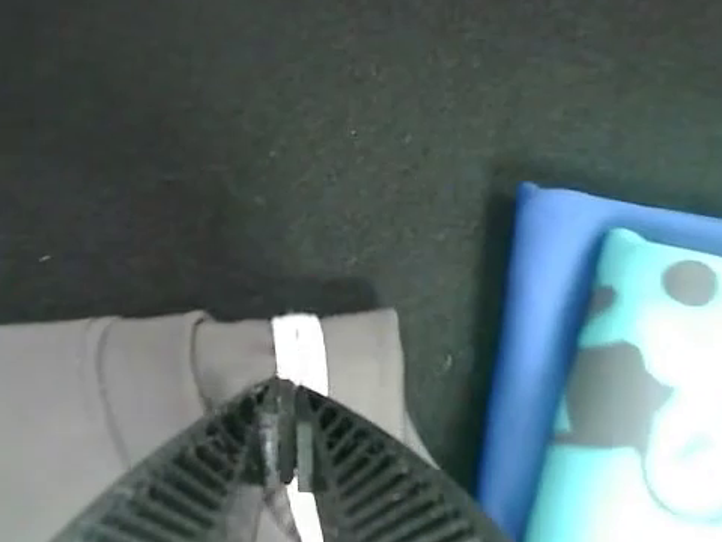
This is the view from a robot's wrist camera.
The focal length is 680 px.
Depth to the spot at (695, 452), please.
Approximately 14.2 cm.
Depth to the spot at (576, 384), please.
Approximately 15.0 cm.
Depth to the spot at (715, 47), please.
Approximately 17.9 cm.
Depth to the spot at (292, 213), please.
Approximately 17.2 cm.
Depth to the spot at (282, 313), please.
Approximately 17.1 cm.
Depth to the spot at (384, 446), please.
Approximately 10.2 cm.
